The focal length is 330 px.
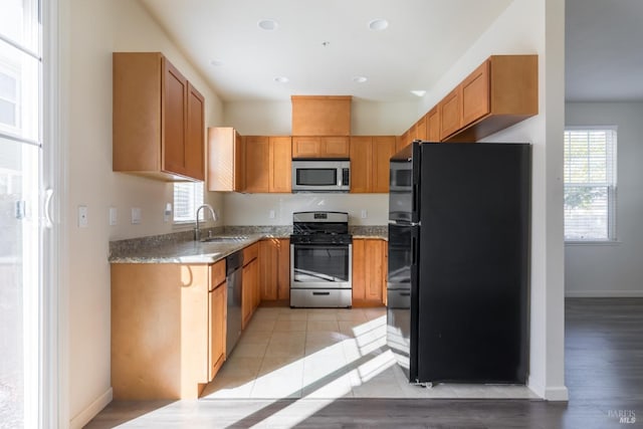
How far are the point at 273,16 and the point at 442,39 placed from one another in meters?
1.51

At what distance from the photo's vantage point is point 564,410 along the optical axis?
6.55ft

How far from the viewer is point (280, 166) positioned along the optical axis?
15.0 ft

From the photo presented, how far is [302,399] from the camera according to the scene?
6.95ft

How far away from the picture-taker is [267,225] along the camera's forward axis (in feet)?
16.0

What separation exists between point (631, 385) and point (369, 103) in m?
4.01

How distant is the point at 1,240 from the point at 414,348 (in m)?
2.32

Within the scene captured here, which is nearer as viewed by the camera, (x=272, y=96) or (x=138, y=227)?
(x=138, y=227)

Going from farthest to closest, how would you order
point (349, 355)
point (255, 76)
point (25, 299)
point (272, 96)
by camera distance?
point (272, 96)
point (255, 76)
point (349, 355)
point (25, 299)

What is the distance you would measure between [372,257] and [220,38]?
2.94m

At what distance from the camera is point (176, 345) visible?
2105mm

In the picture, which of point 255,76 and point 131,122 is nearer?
point 131,122

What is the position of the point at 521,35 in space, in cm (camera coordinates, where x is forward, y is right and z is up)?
(236, 142, 126)

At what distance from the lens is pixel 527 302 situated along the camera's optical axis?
88.5 inches

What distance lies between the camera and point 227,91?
4398 millimetres

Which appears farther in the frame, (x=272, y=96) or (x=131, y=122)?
(x=272, y=96)

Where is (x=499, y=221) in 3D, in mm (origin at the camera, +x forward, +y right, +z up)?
(2242, 1196, -47)

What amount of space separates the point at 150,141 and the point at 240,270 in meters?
1.41

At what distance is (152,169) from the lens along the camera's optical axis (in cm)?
214

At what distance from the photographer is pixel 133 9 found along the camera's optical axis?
2381 millimetres

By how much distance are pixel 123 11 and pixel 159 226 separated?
5.16 ft

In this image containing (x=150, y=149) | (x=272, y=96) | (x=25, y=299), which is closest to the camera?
(x=25, y=299)

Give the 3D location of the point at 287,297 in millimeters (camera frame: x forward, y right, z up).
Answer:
(4332, -436, -1081)
